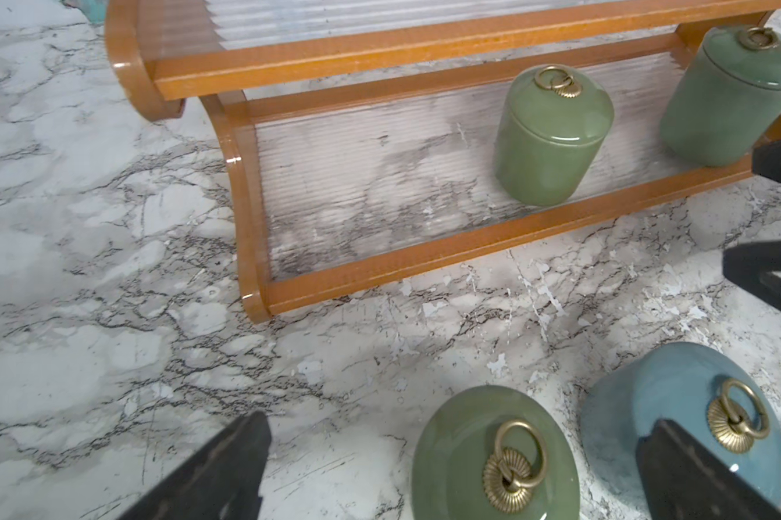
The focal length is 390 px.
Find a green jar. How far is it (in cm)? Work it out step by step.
Pixel: (495, 466)
Edge pixels: (413, 469), (576, 469)
Span in the image = 576 - 413 = 163 px
Actual span ≈ 7.2 cm
Depth = focal length · actual span / span in the image = 390 · 7.2 / 163 = 17.2 cm
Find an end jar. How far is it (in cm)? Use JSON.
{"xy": [731, 97], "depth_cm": 30.0}
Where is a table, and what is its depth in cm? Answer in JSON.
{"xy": [35, 278], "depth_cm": 26.9}
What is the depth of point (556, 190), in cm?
29.8
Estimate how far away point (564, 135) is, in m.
0.26
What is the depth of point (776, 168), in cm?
23.1
